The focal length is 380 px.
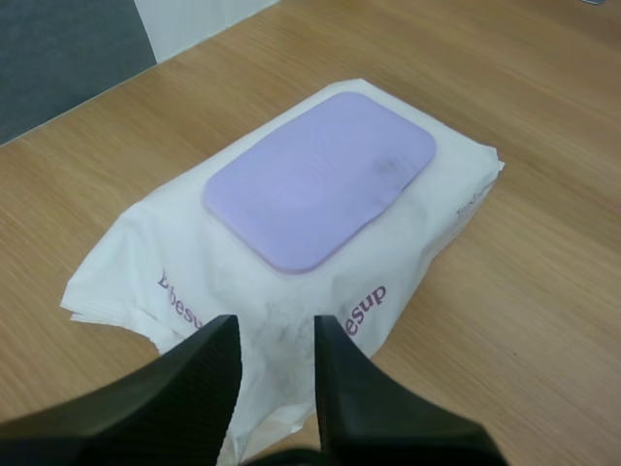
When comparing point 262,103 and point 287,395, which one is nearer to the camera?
point 287,395

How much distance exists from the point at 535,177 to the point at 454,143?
0.134 m

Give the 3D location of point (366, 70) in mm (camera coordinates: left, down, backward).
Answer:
(-45, -148, -344)

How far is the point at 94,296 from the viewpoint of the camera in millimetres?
172

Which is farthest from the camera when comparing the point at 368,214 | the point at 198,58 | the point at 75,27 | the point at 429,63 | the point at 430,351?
the point at 429,63

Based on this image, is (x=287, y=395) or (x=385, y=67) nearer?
(x=287, y=395)

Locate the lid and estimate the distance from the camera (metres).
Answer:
(320, 180), 0.172 metres

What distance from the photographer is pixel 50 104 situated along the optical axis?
10.89 inches

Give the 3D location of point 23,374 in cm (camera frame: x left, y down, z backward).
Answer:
(15.0, 7.3, -19.1)

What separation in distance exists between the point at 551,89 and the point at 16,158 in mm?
450

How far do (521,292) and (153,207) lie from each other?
0.223 meters

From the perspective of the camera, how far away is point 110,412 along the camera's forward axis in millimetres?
60

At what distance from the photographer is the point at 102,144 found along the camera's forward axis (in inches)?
10.73

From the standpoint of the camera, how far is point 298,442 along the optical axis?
0.595 ft

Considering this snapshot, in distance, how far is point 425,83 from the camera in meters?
0.342

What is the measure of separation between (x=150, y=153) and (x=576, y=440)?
316mm

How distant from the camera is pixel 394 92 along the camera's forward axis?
331mm

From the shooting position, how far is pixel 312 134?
0.190 metres
